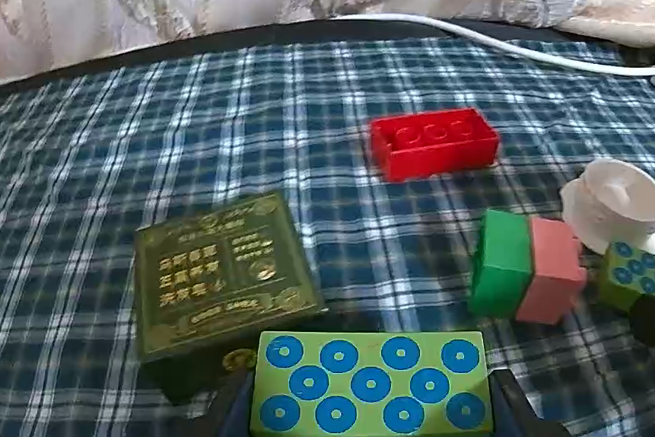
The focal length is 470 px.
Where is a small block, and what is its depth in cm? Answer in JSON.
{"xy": [559, 279], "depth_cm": 16.7}
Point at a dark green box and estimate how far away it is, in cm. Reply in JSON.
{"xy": [225, 275], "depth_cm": 15.9}
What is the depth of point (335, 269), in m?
0.204
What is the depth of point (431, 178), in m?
0.247
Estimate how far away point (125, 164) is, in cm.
25.1
